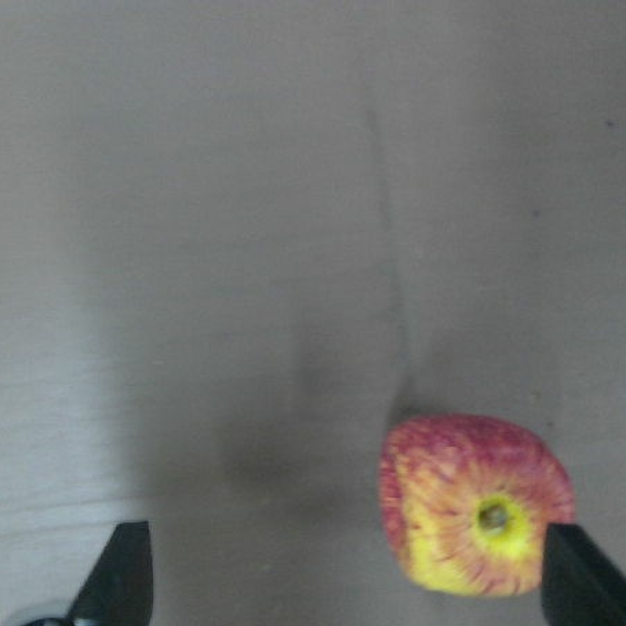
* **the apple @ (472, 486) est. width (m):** 0.055
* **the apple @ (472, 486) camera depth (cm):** 18.2
